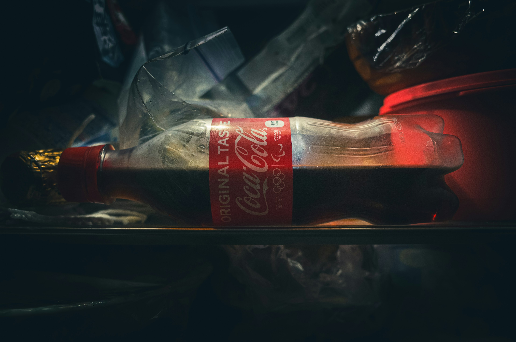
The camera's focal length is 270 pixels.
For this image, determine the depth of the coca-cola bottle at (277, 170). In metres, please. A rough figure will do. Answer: ~0.13 m
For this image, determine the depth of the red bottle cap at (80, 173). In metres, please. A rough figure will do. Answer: ~0.14 m
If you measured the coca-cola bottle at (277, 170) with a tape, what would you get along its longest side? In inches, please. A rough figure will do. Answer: ~8 in
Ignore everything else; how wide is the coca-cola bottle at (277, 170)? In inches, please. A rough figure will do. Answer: ~2 in
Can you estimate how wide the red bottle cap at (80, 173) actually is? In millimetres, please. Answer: ~28 mm
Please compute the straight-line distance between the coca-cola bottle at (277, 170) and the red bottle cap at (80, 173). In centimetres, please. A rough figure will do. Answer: ~10 cm
